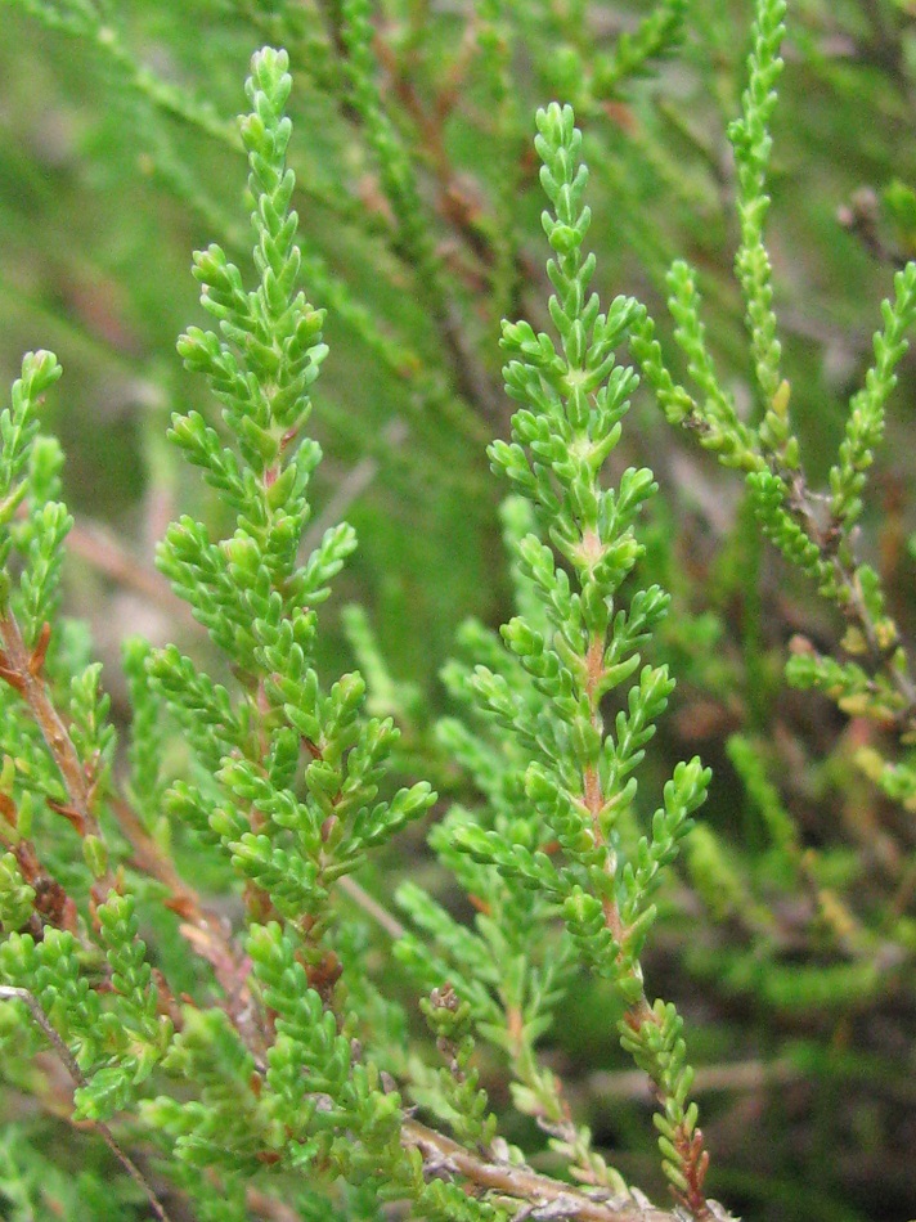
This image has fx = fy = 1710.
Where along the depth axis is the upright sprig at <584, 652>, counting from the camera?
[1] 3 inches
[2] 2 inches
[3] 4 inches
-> [3] 4 inches
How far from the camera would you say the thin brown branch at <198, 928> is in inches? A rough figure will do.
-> 5 inches
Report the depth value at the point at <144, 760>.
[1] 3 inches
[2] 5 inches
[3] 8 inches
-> [2] 5 inches
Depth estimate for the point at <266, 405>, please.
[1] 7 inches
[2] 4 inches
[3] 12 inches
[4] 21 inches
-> [2] 4 inches
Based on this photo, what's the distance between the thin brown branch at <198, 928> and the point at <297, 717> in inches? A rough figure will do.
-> 1 inch
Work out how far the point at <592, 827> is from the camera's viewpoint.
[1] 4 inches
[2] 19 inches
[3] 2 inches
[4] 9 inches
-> [1] 4 inches
